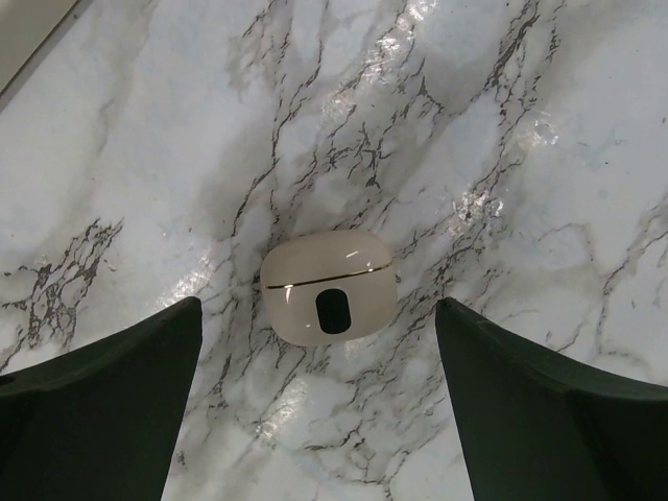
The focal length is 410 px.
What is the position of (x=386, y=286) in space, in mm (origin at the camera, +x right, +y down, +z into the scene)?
(19, 12, 158)

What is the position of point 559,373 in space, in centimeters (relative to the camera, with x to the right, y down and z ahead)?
(4.3, 2.3, 7.9)

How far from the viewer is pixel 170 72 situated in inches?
6.22

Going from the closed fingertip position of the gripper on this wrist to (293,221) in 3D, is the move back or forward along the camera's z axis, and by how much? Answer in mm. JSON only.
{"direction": "forward", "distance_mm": 24}

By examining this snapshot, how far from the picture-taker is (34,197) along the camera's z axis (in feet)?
0.54

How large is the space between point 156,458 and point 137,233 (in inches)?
3.73

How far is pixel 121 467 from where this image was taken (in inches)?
3.65

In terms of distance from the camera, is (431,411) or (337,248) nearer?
(337,248)

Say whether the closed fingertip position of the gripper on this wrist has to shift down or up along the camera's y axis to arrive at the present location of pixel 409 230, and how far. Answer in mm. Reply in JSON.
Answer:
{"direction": "up", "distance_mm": 30}

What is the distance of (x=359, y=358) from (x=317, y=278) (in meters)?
0.05

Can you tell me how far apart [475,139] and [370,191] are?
4.9cm

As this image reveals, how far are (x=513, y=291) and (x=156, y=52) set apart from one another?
180mm

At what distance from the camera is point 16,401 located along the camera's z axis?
63 millimetres

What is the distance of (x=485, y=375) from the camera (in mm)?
99

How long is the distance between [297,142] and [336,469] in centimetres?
15.6

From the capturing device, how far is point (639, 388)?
0.225 feet

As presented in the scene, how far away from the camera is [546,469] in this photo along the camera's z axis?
72 mm

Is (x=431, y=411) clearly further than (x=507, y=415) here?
Yes

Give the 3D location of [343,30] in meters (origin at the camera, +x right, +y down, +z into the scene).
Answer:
(0.003, -0.088, 0.158)

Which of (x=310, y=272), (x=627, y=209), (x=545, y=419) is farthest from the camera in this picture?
(x=627, y=209)

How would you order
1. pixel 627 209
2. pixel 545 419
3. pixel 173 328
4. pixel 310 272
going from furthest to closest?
pixel 627 209, pixel 310 272, pixel 173 328, pixel 545 419

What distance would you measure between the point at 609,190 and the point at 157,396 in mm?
194

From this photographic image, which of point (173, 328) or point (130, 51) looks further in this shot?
point (130, 51)

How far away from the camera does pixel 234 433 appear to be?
0.632ft

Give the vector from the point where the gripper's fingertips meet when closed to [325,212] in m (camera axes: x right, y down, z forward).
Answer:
(0.001, -0.037, 0.024)

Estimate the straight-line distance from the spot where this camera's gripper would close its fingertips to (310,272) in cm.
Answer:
1.4

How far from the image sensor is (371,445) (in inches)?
7.81
